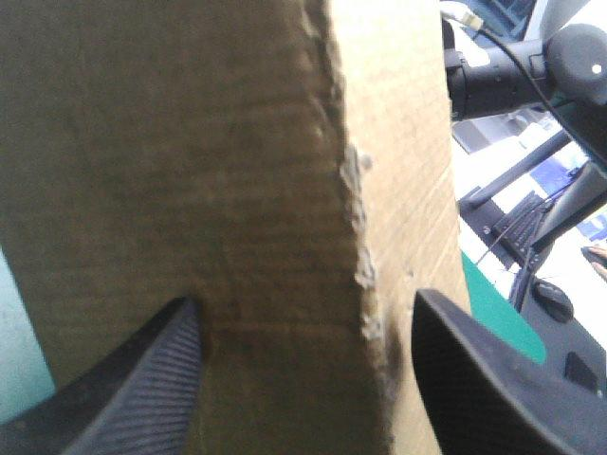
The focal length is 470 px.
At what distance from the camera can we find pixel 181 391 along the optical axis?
104 mm

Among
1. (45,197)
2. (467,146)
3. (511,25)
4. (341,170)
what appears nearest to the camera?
(341,170)

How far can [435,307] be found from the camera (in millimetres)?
103

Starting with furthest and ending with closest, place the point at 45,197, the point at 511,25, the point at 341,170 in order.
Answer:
1. the point at 511,25
2. the point at 45,197
3. the point at 341,170

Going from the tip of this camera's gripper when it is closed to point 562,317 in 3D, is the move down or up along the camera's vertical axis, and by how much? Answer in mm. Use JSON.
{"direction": "down", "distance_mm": 181}

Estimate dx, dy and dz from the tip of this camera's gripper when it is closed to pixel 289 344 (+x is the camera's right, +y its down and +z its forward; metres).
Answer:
(-0.004, 0.002, -0.010)

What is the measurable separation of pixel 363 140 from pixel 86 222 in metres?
0.075

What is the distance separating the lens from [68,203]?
12.3cm

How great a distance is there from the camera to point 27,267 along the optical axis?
13.8 cm

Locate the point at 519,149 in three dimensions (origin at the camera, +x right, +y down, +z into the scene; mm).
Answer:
(599, -150, 1290)

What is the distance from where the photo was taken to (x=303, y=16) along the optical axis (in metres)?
0.085

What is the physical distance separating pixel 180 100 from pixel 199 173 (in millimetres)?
16

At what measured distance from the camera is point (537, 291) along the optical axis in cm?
88.6

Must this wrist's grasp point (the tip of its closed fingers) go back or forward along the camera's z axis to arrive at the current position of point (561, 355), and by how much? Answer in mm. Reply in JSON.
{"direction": "forward", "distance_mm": 696}

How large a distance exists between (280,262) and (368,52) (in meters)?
0.050

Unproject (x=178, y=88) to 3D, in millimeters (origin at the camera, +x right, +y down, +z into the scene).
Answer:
(-26, -24, 99)

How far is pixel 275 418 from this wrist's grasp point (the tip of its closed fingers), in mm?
24

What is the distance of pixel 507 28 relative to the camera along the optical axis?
7.738ft

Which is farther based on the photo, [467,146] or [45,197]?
[467,146]

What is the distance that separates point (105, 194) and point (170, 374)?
48mm

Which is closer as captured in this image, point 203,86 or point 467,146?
point 203,86

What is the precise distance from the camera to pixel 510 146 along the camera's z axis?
128.0 cm

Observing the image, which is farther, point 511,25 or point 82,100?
point 511,25

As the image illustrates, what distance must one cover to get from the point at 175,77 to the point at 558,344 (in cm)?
91.4

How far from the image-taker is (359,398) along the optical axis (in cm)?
10.7

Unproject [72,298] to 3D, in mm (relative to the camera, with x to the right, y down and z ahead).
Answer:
(-65, 27, 135)

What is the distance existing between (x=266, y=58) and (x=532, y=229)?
1.020m
